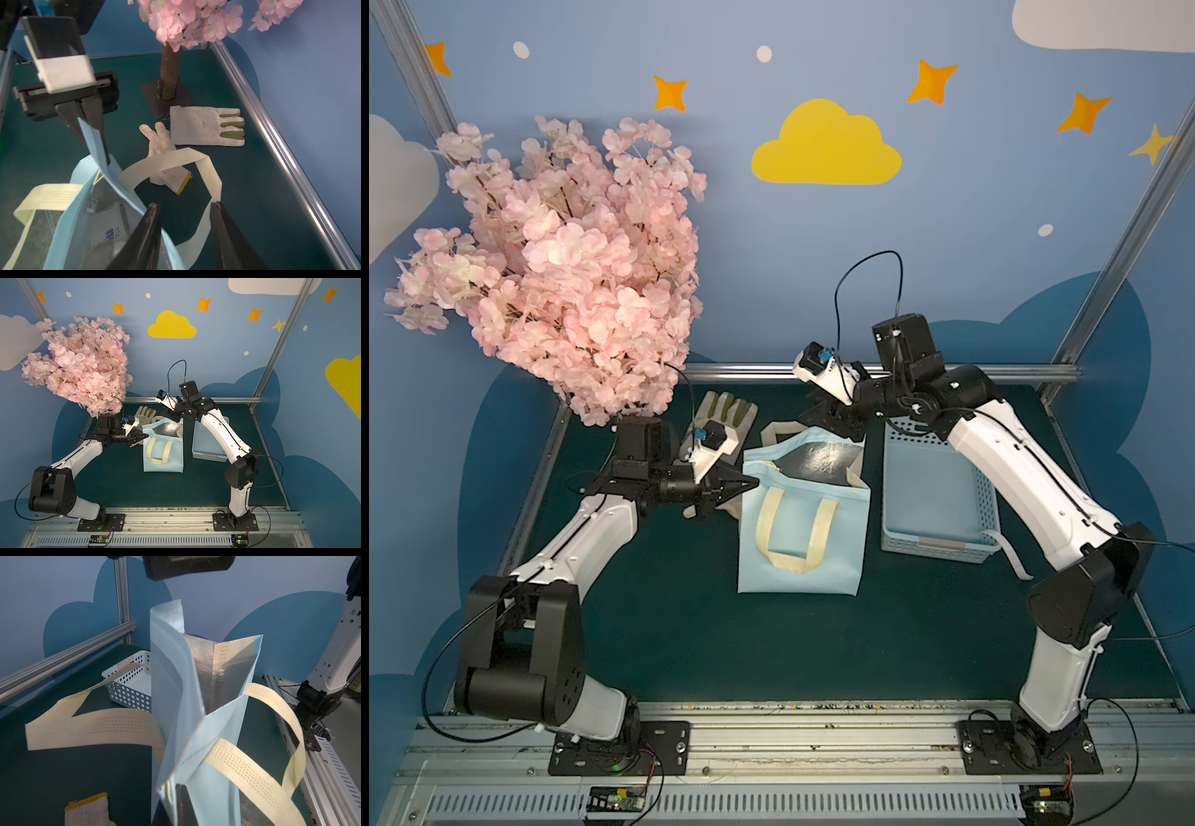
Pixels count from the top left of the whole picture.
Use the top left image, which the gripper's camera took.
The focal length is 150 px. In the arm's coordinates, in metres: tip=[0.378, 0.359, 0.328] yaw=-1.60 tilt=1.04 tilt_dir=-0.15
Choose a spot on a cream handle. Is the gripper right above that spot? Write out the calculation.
Cream handle: at (210, 184)
Where the gripper would land: (157, 226)
Gap right in the picture ~ 0.041 m
Gap up in the picture ~ 0.032 m
Picture right, in the arm's axes = (cos(yaw), sin(yaw)) = (cos(-1.60), sin(-1.60)) = (-0.029, -1.000)
Picture up, in the arm's axes = (-sin(yaw), cos(yaw)) = (1.000, -0.029)
Move = gap right * picture right + gap up * picture up = 0.041 * (-0.029, -1.000) + 0.032 * (1.000, -0.029) = (0.031, -0.042) m
New position = tip + move = (0.378, 0.359) + (0.031, -0.042) = (0.409, 0.317) m
Distance to move = sqrt(0.031**2 + (-0.042)**2) = 0.052 m
Lined up (within 0.02 m)? 0.052 >= 0.02, so no
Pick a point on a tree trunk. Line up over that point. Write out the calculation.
Tree trunk: at (170, 72)
Where the gripper would land: (157, 226)
Gap right in the picture ~ -0.004 m
Gap up in the picture ~ 0.339 m
Picture right, in the arm's axes = (cos(yaw), sin(yaw)) = (cos(-1.60), sin(-1.60)) = (-0.029, -1.000)
Picture up, in the arm's axes = (-sin(yaw), cos(yaw)) = (1.000, -0.029)
Move = gap right * picture right + gap up * picture up = -0.004 * (-0.029, -1.000) + 0.339 * (1.000, -0.029) = (0.339, -0.006) m
New position = tip + move = (0.378, 0.359) + (0.339, -0.006) = (0.717, 0.353) m
Distance to move = sqrt(0.339**2 + (-0.006)**2) = 0.339 m
Lined up before the move (within 0.02 m)? 0.339 >= 0.02, so no
